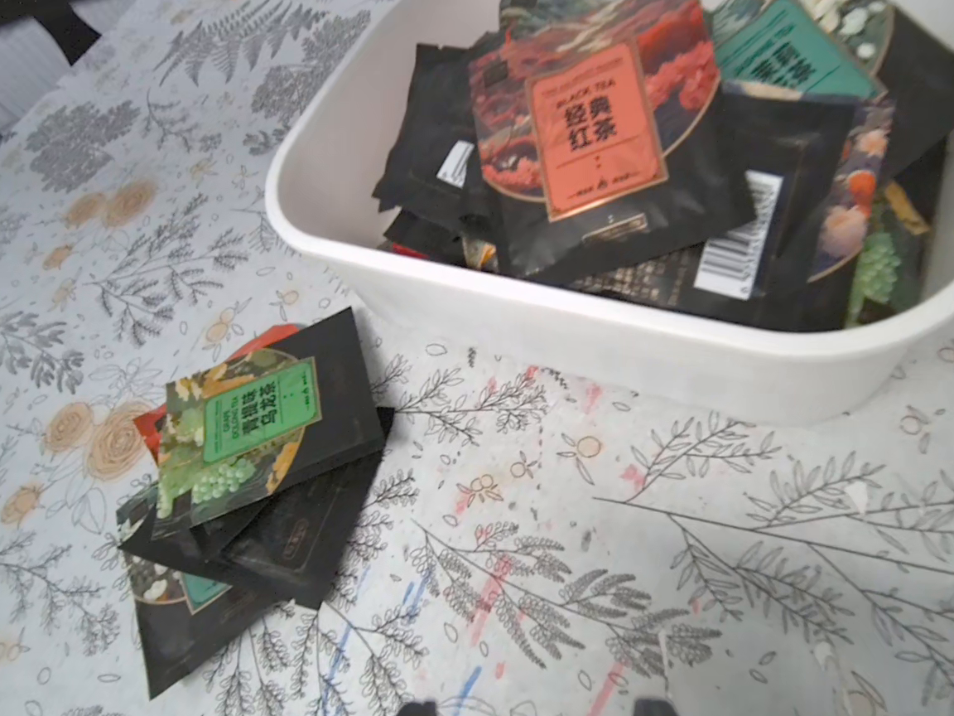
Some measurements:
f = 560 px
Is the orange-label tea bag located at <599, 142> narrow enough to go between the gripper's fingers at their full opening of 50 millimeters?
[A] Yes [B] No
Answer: A
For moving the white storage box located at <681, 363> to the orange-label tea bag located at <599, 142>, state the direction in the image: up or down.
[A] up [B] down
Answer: A
